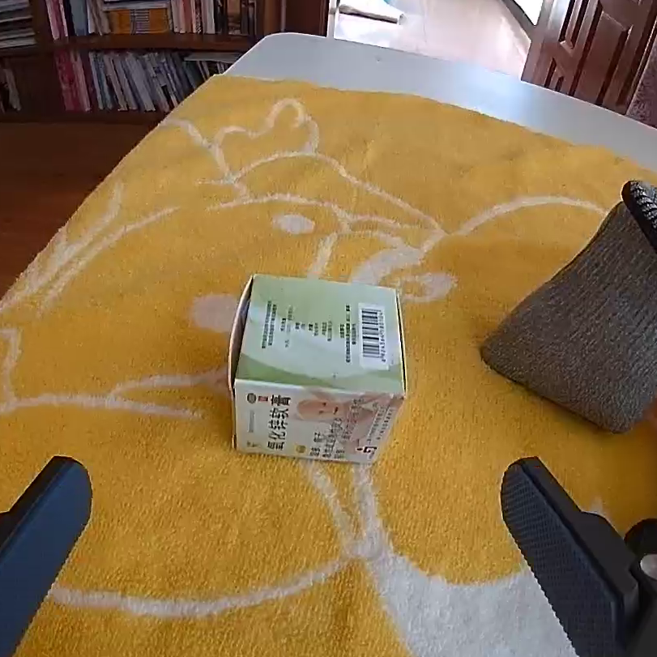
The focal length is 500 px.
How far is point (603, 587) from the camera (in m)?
0.060
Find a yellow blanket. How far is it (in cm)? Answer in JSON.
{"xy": [207, 517], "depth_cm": 15.4}
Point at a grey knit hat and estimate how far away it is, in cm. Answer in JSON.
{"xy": [596, 330], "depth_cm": 16.3}
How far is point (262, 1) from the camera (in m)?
1.233
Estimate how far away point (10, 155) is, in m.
1.506
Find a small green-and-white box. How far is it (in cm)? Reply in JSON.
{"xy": [318, 367], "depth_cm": 14.4}
